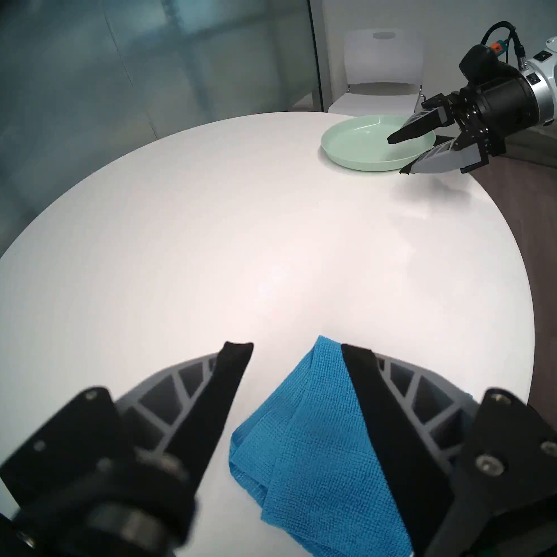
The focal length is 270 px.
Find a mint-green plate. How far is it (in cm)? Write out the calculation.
Pixel: (355, 144)
Edge pixels: (321, 143), (433, 143)
Span in pixels = 433 - 321 = 112 px
True span ~ 18.1 cm
Distance from the camera = focal length * true span / span in pixels = 270 * 18.1 / 112 = 43.6 cm
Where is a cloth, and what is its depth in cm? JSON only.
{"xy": [302, 457], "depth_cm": 16.4}
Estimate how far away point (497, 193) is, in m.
1.45
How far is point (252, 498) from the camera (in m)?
0.17
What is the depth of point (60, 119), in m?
0.58
